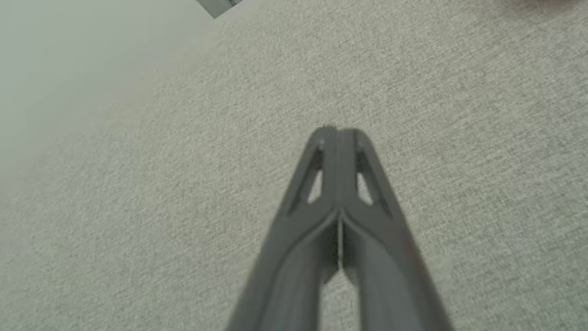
What's the camera's distance to point 514,25?
207 mm

Point 168,259 is it farther from camera than point 411,266?
Yes

Could you estimate how far point 297,228 is from the camera?
78 mm

Compare point 13,309 with point 53,73: which one is closer to the camera?
Point 13,309

